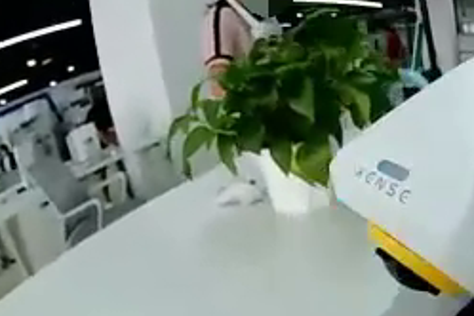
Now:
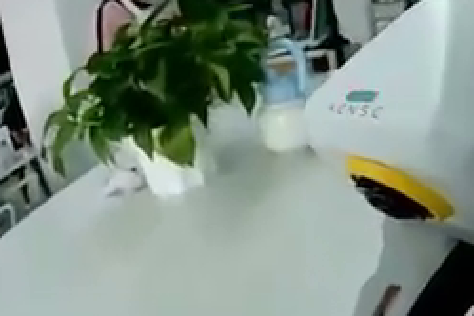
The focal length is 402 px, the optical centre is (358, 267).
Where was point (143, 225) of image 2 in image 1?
[268, 237]
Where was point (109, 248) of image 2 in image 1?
[233, 255]
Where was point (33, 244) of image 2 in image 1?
[139, 241]
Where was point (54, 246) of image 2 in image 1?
[166, 246]
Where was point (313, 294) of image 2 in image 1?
out of view
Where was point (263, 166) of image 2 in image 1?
hidden
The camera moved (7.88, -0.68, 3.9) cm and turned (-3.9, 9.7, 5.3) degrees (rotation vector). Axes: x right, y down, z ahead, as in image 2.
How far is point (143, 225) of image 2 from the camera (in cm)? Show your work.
Match in image 1: (268, 237)
Lens distortion: too large to triangulate
Estimated depth ≈ 56.5 cm
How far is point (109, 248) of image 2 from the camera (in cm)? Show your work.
Match in image 1: (233, 255)
Lens distortion: too large to triangulate
Estimated depth ≈ 52.2 cm
